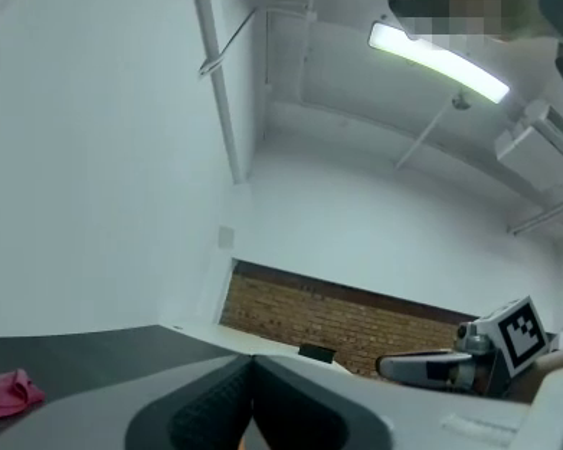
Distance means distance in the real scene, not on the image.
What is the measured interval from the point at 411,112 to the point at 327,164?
99.7cm

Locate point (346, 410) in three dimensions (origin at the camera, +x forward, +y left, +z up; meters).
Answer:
(0.051, -0.021, -0.055)

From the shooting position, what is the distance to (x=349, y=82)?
6.151 ft

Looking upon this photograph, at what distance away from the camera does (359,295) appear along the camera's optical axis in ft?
6.495

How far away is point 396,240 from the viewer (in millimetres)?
2082

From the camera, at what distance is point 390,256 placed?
201.9cm

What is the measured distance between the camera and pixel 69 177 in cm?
38.8

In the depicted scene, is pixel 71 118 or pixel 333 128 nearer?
pixel 71 118

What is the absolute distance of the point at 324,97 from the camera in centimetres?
206.4

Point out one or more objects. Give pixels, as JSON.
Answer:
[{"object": "tube light", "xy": [441, 56]}]

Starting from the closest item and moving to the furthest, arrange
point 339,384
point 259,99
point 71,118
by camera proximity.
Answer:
point 339,384 → point 71,118 → point 259,99

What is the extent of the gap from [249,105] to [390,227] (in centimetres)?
171.3

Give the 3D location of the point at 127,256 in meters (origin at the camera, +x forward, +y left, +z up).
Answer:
(0.683, 0.570, -0.107)

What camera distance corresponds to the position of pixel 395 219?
216.3cm

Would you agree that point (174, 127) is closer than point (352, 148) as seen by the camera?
Yes

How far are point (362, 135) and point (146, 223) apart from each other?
226.3 centimetres

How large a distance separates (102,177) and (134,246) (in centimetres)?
31.4

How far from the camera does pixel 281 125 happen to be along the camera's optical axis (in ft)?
7.819
